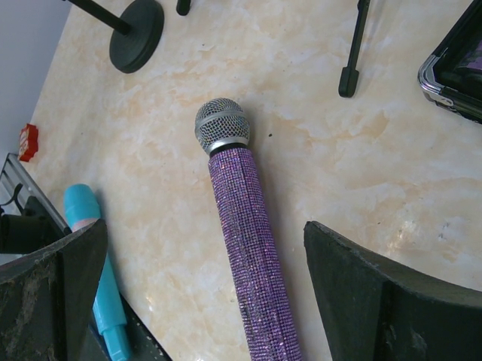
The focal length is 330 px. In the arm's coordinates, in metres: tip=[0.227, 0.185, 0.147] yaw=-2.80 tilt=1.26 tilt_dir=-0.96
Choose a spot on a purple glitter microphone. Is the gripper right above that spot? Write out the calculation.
Purple glitter microphone: pixel (221, 120)
Going straight down, the gripper lands at: (320, 249)
Gap right in the image ≈ -0.057 m
Gap up in the image ≈ 0.108 m
Image right, in the arm's axes = (cos(yaw), sin(yaw)) = (cos(-2.80), sin(-2.80)) = (-0.942, -0.335)
Image up, in the arm's axes = (-sin(yaw), cos(yaw)) = (0.335, -0.942)
Move = gap right × image right + gap up × image up = -0.057 × (-0.942, -0.335) + 0.108 × (0.335, -0.942) = (0.090, -0.083) m
New position = tip + move = (0.227, 0.185) + (0.090, -0.083) = (0.317, 0.102) m
Length of the move = √(0.090² + (-0.083)²) = 0.122 m
Lined up (within 0.02 m)? 0.122 ≥ 0.02, so no
